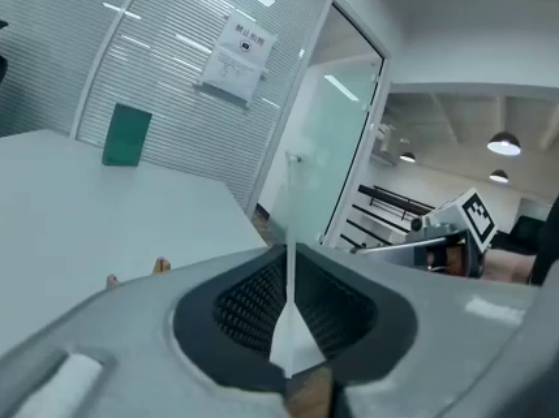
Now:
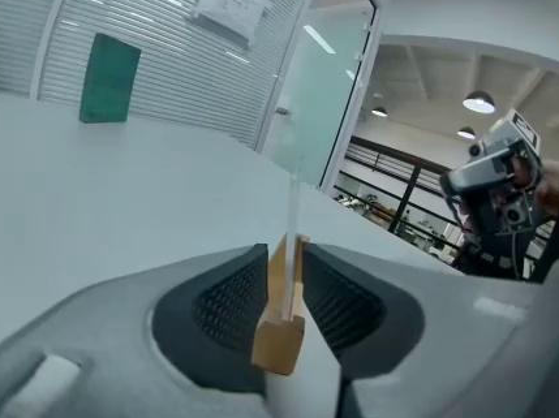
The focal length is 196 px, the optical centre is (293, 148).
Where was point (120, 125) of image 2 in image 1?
[133, 169]
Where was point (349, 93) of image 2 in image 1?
[357, 143]
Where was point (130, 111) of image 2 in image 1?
[142, 158]
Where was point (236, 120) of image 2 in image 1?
[235, 170]
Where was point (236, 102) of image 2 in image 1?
[235, 154]
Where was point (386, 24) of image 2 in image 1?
[395, 73]
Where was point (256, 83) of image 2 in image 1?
[254, 138]
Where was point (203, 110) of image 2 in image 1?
[206, 160]
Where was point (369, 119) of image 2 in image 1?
[398, 164]
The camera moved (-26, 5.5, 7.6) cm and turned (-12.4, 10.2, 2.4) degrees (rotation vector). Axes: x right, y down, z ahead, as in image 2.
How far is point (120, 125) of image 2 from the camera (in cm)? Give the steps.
Match in image 1: (133, 169)
Lens distortion: too large to triangulate
Depth by eye: about 51.2 cm
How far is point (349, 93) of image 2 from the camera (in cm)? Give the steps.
Match in image 1: (357, 143)
Lens distortion: small
Corrected for the turn = (357, 143) rotated by (12.4, -10.2, -2.4) degrees = (320, 99)
Parallax in x = 320 - 349 = -29 px
Pixels from centre = 320 - 293 = 27 px
Depth = (focal length * move right - pixels from centre * move ahead) / parallax = (196 * (-26) - 27 * 7.6) / (-29) = (-5096 - 205.2) / (-29) = -5301.2 / (-29) = 182.8 cm
